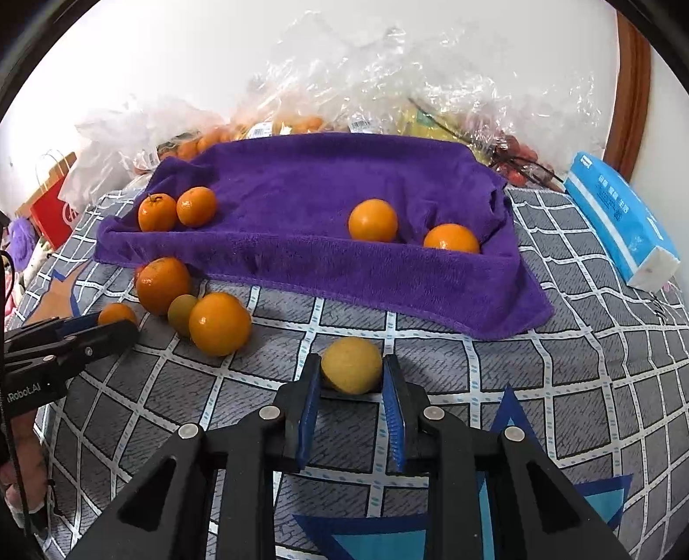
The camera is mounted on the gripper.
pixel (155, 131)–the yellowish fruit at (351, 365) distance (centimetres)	43
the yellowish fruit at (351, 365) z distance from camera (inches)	4
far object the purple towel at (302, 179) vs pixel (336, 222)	purple towel at (302, 179)
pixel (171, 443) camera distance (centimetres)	5
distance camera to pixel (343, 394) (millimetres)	115
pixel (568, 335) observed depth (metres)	0.12
